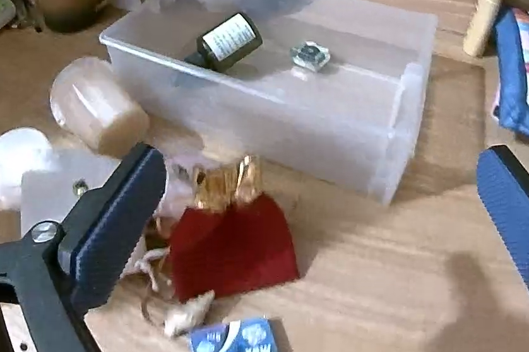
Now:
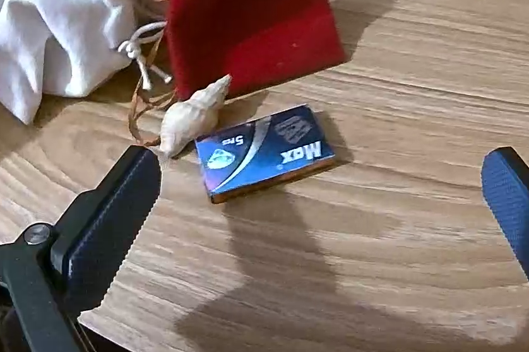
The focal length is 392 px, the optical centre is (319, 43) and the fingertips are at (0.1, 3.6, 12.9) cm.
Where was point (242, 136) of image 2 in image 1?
[220, 334]
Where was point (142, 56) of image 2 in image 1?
[152, 268]
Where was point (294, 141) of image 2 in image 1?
[254, 343]
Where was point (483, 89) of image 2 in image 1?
[402, 308]
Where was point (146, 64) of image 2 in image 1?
[154, 273]
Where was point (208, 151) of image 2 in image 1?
[197, 340]
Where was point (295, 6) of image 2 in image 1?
[263, 244]
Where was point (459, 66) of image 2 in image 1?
[389, 287]
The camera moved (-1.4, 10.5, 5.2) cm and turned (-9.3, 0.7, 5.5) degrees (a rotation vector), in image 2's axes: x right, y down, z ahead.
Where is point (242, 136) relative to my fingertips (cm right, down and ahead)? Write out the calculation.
Same point in image 1: (220, 334)
Lens distortion: too large to triangulate
Depth ≈ 14.4 cm
Right of the camera = (x - centre x) * depth / focal length = (242 - 319) * 14.4 / 392 = -2.8 cm
Down from the camera = (y - centre y) * depth / focal length = (136 - 43) * 14.4 / 392 = 3.4 cm
From the fingertips = (right, down, depth) - fingertips = (-2.8, 3.4, 14.4) - (0.1, 3.6, 12.9) = (-2.9, -0.2, 1.5) cm
Would closing now pinch that exact spot? maybe
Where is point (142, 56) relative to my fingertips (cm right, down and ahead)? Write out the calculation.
Same point in image 1: (152, 268)
Lens distortion: too large to triangulate
Depth ≈ 15.3 cm
Right of the camera ≈ -7.5 cm
Down from the camera ≈ 0.5 cm
From the fingertips = (right, down, depth) - fingertips = (-7.5, 0.5, 15.3) - (0.1, 3.6, 12.9) = (-7.6, -3.1, 2.4) cm
Would closing now pinch that exact spot? no
